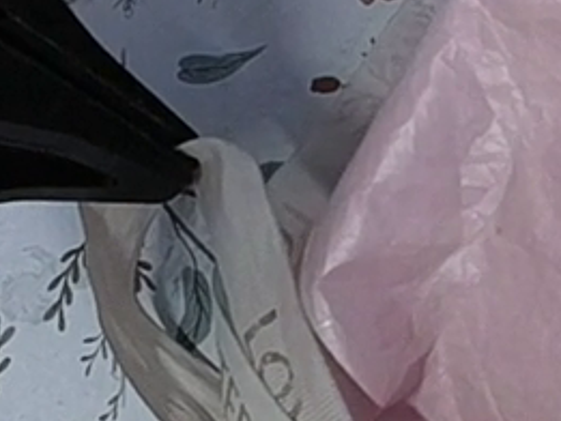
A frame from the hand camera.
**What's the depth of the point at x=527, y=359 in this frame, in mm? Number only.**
95

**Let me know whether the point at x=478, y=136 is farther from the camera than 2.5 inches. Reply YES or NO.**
YES

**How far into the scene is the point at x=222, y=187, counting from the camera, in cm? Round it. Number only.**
14

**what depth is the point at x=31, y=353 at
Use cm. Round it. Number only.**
20

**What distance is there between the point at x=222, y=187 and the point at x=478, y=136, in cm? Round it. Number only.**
6

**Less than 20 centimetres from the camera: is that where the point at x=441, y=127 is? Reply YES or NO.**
YES

